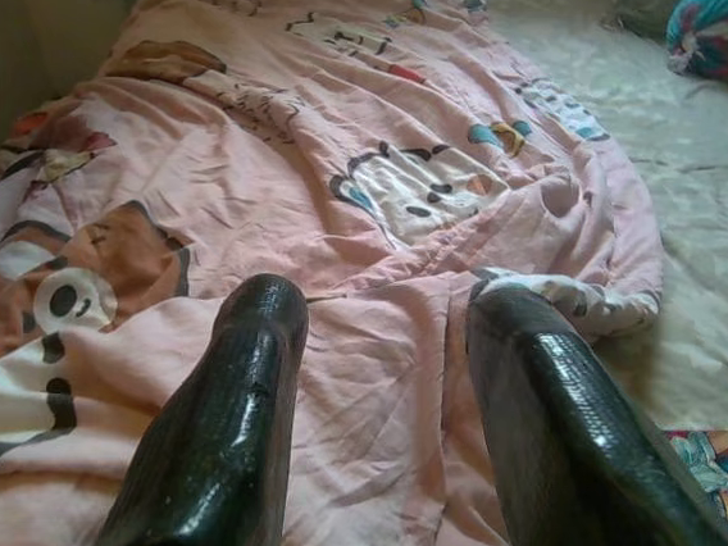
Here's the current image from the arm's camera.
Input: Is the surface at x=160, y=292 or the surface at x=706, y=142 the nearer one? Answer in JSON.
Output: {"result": "surface at x=160, y=292"}
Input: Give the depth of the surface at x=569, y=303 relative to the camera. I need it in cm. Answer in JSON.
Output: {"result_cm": 32}
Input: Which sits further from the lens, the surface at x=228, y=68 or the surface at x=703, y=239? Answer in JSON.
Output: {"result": "surface at x=228, y=68"}
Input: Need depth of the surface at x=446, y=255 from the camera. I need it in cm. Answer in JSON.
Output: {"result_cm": 40}
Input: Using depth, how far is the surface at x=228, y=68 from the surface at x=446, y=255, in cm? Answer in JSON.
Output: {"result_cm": 48}
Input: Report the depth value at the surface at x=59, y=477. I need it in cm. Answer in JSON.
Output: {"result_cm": 19}
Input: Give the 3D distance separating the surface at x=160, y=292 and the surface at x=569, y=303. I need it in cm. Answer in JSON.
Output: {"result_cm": 28}
